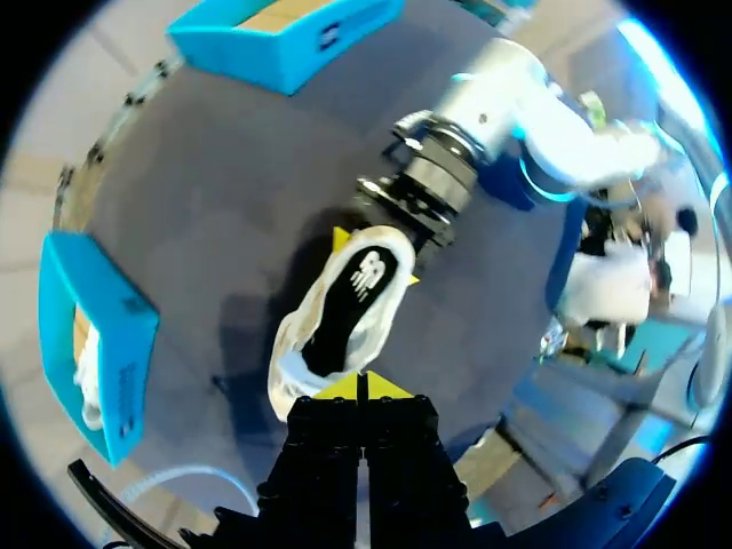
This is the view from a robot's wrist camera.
Is the surface at (469, 159) nearer than 100 mm to the camera or not? Write 1 for yes and 0 for no.
0
Report the point-to-point distance between the black insole @ (356, 286) and the surface at (257, 309). Measure in millimetres. Leave out the unit.
145
Give me the depth of the black insole @ (356, 286). Measure in millimetres. Leave out the unit.
294
Does the surface at (438, 84) appear deeper in the image than the surface at (553, 262)? Write 1 for yes and 0 for no.
0
In the actual world, the surface at (553, 262) is how far from the surface at (438, 84)? Measure in millimetres. Leave out the unit.
415
I need to know: is the surface at (395, 201) nearer the camera than the surface at (320, 84) is? Write 1 for yes and 0 for no.
1
Next, the distance between the surface at (395, 201) and the surface at (469, 159). Measure in millimetres. Leave out the unit.
97
Please tell me the depth of the surface at (468, 355) as seen from the camera. Measure in millimetres. Leave out the unit.
367
